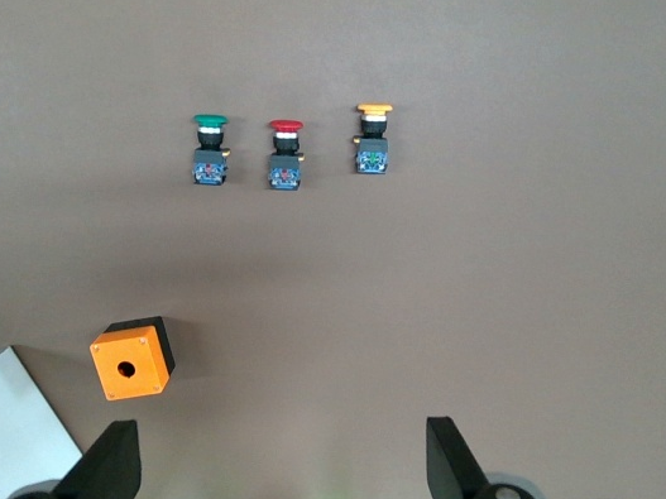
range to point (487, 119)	0.577 meters
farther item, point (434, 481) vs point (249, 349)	point (249, 349)
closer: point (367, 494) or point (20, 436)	point (20, 436)
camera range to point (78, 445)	0.677 meters
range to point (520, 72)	0.564 meters
